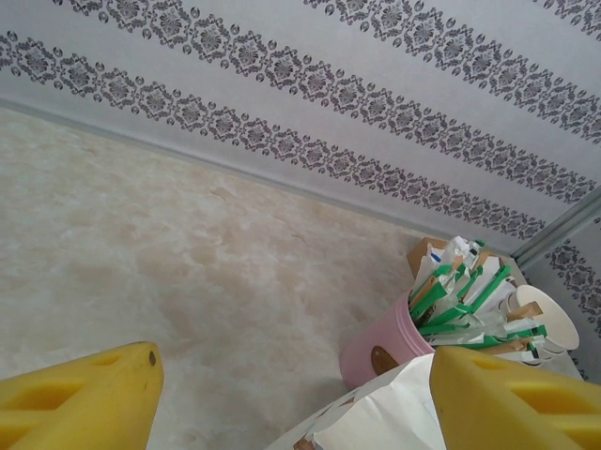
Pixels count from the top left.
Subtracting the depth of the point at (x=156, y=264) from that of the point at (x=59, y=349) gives -11.4 centimeters.
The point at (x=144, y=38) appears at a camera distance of 55.1 centimeters.
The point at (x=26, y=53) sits 55.5 centimeters from the camera.
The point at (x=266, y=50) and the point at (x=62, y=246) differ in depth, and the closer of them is the point at (x=62, y=246).
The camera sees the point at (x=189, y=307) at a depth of 47.6 centimeters.
